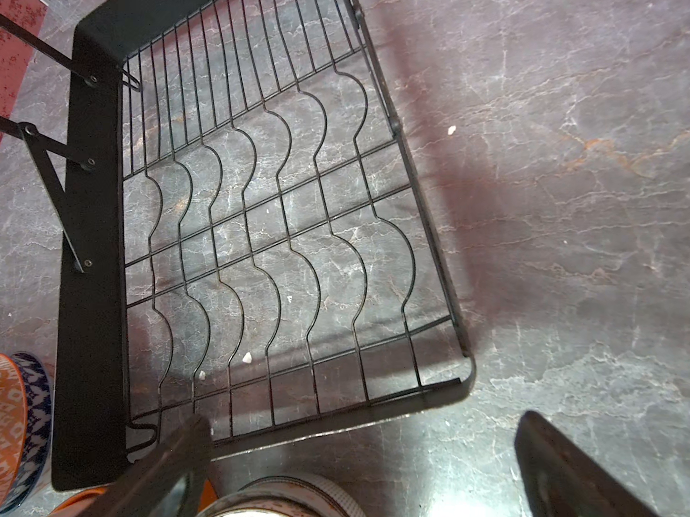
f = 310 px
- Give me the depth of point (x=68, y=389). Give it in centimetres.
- about 24.3 cm
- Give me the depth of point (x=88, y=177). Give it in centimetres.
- about 30.2 cm
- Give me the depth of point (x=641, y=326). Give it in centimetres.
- about 17.8 cm
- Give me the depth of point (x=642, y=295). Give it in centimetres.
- about 18.0 cm
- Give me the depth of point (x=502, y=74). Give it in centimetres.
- about 23.5 cm
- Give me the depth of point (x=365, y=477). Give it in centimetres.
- about 22.0 cm
